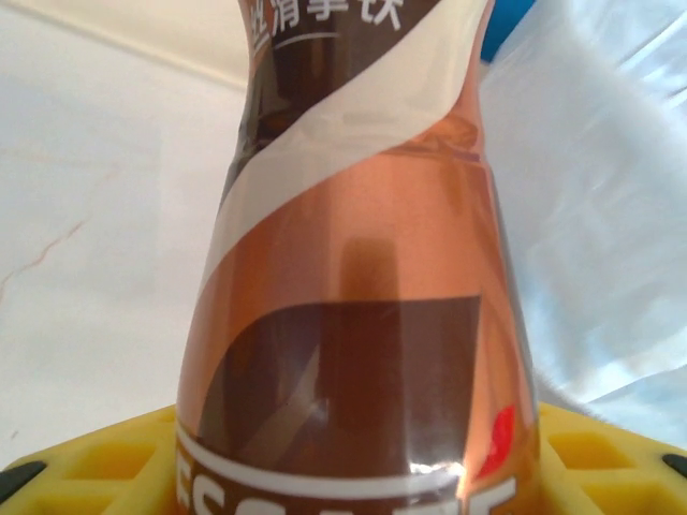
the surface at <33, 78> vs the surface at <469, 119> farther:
The surface at <33, 78>
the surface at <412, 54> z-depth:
6.5 centimeters
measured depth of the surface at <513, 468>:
5.6 centimeters
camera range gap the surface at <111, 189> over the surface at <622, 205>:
23.2 centimeters
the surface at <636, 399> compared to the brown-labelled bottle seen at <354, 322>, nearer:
The brown-labelled bottle seen at <354, 322>
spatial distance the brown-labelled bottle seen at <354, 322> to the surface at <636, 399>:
14.4 centimeters
